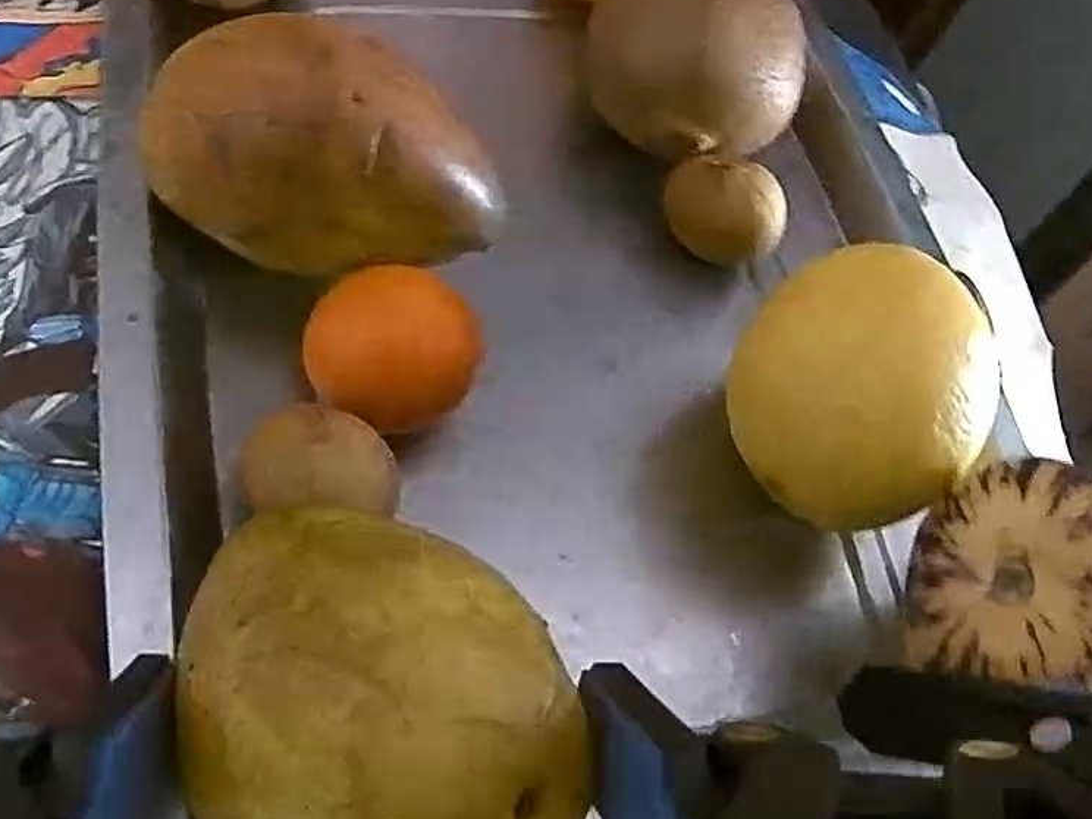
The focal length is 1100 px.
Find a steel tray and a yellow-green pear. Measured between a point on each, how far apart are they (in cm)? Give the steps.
Steel tray: at (665, 623), depth ≈ 20.2 cm
Yellow-green pear: at (379, 718), depth ≈ 11.9 cm
Difference across the image ≈ 5.4 cm
Depth difference = 20.2 - 11.9 = 8.3 cm
Total distance = √(difference across the image² + depth difference²) = √(5.4² + 8.3²) = 9.9 cm
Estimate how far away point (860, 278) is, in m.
0.19
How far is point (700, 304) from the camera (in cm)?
24.3
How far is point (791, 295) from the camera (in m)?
0.20
